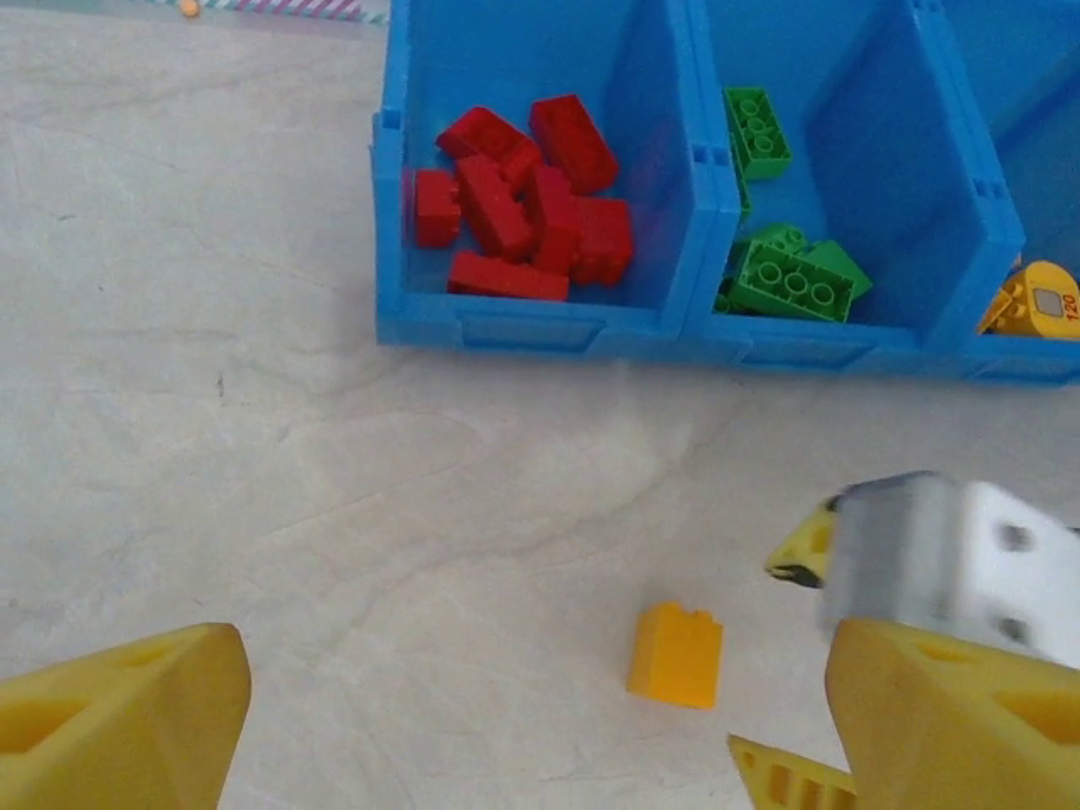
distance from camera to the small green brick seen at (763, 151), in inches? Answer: Roughly 17 in.
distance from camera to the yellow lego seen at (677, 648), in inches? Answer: Roughly 12 in.
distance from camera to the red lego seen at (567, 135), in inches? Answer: Roughly 16 in.
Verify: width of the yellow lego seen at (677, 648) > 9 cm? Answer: No.
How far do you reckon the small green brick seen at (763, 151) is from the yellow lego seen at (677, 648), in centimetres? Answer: Roughly 33 cm.
